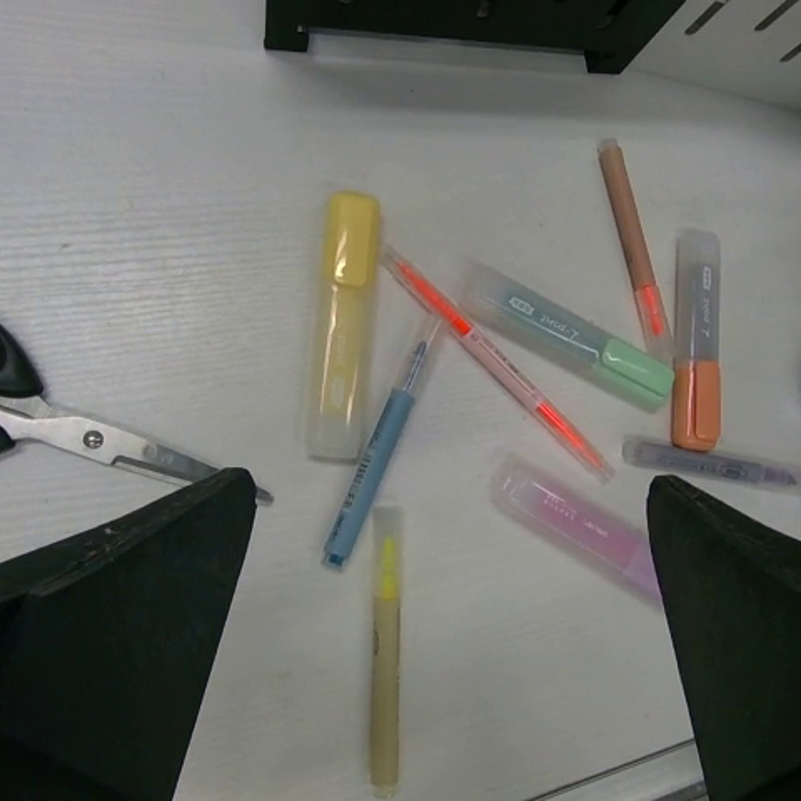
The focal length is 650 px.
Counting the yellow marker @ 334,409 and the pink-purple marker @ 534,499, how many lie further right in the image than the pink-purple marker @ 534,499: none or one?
none

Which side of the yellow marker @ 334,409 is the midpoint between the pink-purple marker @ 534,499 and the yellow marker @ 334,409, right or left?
right

